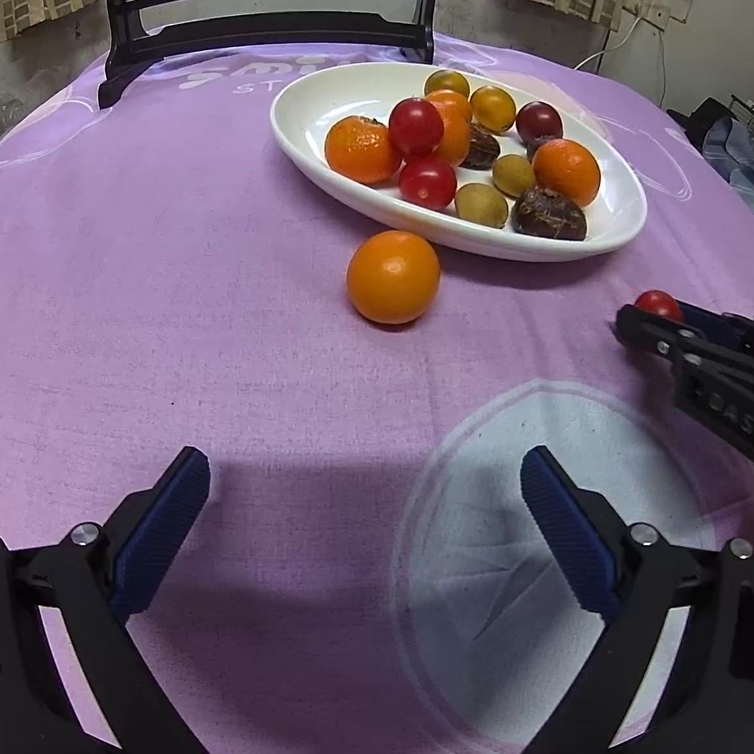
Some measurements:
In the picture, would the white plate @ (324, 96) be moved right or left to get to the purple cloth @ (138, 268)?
left
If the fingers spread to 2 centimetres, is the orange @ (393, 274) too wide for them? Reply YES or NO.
YES
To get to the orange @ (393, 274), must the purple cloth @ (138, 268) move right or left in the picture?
right
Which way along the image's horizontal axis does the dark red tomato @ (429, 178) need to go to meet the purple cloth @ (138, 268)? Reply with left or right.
left
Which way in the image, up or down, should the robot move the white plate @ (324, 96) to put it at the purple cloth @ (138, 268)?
down
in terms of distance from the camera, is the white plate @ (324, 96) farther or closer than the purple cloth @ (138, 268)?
farther
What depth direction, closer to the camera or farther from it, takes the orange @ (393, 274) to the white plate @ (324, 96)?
farther
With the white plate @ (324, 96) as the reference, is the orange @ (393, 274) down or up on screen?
down
